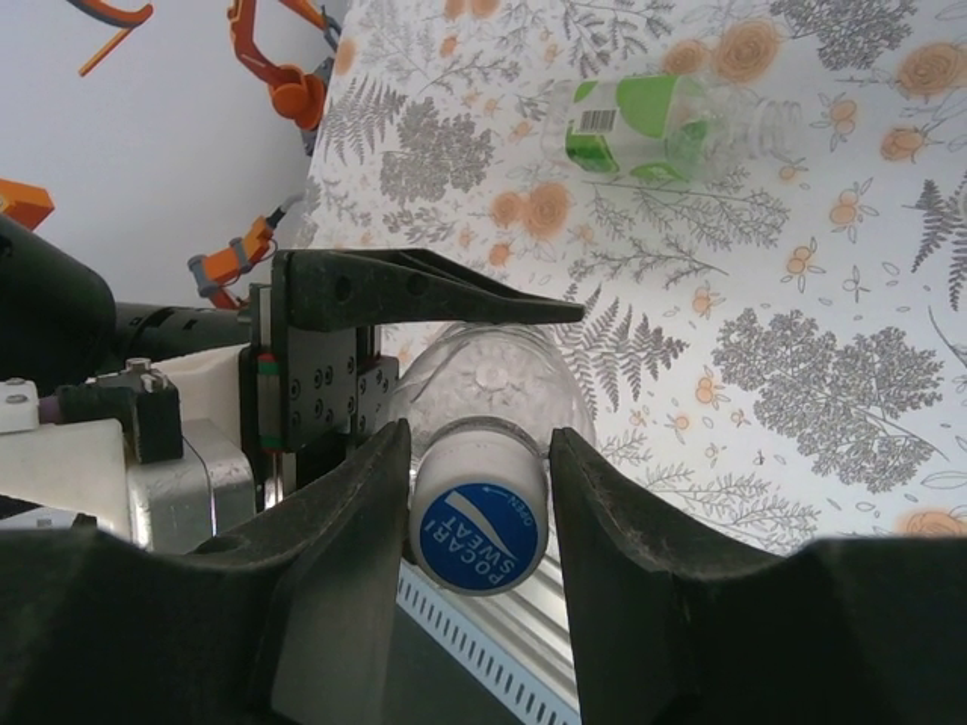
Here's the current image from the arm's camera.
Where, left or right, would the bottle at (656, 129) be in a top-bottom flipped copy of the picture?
right
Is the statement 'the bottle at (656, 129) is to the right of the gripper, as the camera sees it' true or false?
true
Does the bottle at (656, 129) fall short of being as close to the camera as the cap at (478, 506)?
yes
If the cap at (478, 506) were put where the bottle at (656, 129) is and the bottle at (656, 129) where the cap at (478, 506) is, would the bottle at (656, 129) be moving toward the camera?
yes
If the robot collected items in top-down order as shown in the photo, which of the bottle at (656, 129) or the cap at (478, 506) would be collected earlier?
the bottle
